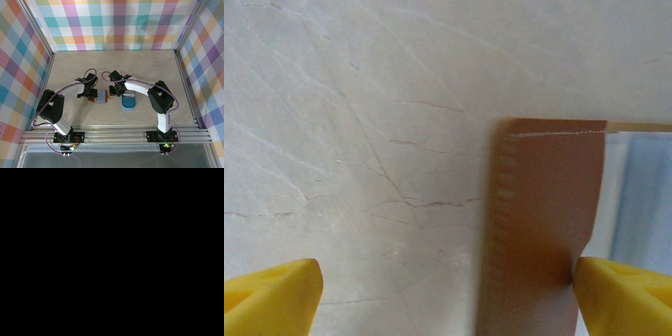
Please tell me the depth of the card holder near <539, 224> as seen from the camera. 4.0 inches
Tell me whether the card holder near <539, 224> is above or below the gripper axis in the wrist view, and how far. Up: 0.4 inches
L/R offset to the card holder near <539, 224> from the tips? Right: 1.3 inches
